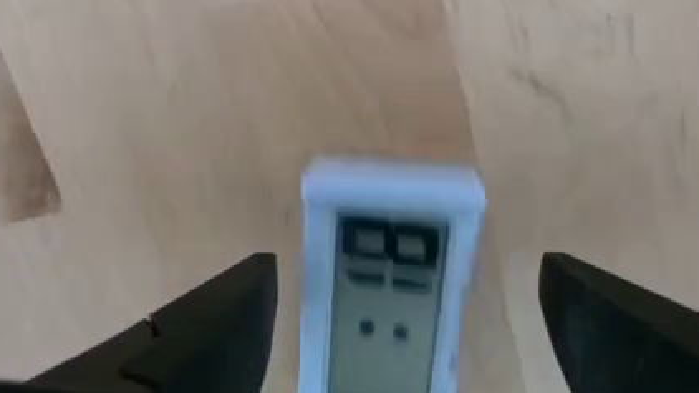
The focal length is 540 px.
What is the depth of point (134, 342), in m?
0.067
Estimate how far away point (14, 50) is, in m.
0.117
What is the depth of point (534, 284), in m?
0.122
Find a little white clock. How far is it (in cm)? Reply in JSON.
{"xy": [395, 213], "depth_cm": 9.4}
